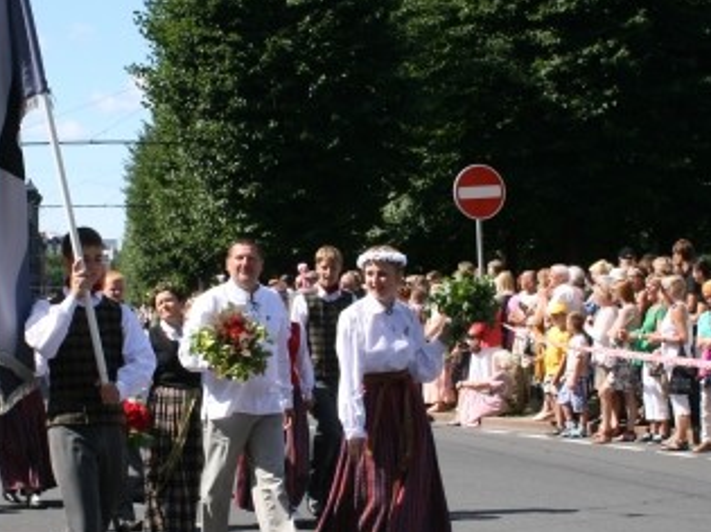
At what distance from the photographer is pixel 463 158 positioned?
39.7 metres

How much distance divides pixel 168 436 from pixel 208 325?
80.8 inches

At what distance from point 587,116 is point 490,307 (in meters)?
22.6

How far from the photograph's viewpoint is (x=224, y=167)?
3801cm

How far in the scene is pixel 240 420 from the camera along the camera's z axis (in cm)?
1088

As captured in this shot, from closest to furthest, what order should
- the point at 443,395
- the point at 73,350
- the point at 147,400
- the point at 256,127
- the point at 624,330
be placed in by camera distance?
the point at 73,350
the point at 147,400
the point at 624,330
the point at 443,395
the point at 256,127

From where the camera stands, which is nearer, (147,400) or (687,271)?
(147,400)

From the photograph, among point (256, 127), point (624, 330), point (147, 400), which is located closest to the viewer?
point (147, 400)

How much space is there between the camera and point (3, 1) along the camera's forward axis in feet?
32.7

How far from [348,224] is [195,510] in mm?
26514

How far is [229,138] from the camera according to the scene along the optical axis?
37645 mm

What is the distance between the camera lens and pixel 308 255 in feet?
129

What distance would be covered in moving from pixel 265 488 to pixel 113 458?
163 cm

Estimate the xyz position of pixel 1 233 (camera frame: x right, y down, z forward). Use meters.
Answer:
(-1.86, -0.17, 9.68)

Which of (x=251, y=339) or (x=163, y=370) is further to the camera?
(x=163, y=370)

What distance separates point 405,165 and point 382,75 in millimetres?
2159

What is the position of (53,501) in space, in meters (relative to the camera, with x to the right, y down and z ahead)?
(-2.58, 2.01, 15.72)

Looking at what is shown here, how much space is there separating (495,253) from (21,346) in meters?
32.3

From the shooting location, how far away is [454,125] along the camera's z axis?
39.1 metres

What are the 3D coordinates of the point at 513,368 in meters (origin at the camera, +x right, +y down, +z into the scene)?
(2.06, 1.34, 24.39)

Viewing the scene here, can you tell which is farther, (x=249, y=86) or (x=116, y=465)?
(x=249, y=86)

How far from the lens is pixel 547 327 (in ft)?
74.4

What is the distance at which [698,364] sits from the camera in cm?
1876
